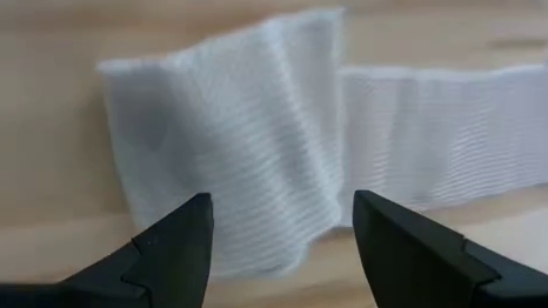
Need depth of the point at 221,59 from the camera.
Answer:
About 4.9 inches
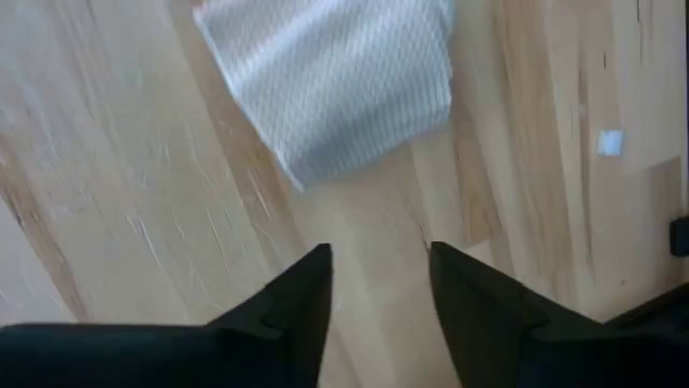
Need depth of the point at 332,24 from the camera.
Answer:
About 4.8 inches
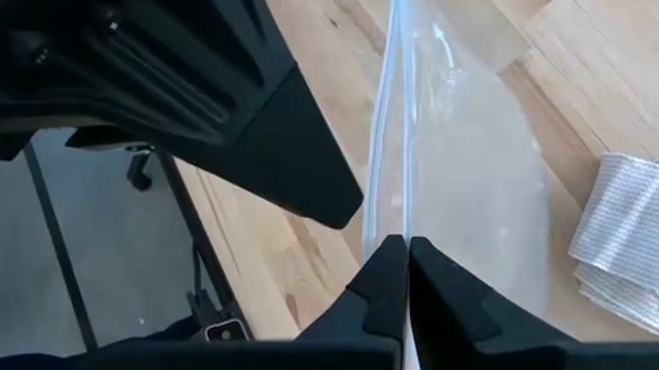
Need depth of the point at 14,226 from the camera.
Answer:
About 83.7 inches
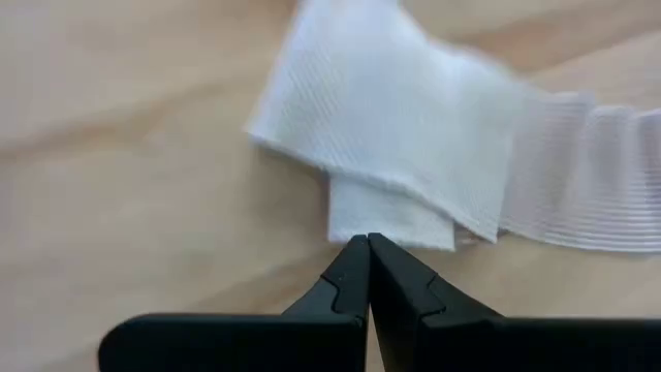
Need depth of the point at 250,112 from the camera.
Answer:
About 5.7 inches
